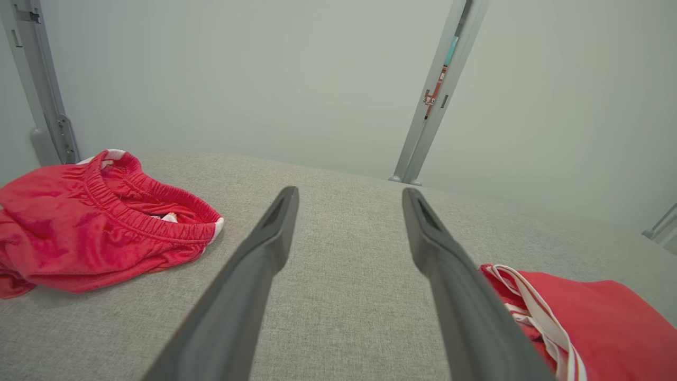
the surface at [564, 127] distance to camera: 71.0cm
the surface at [327, 179] camera depth: 42.0cm
which farther the surface at [395, 187] vs the surface at [278, 157]: the surface at [278, 157]
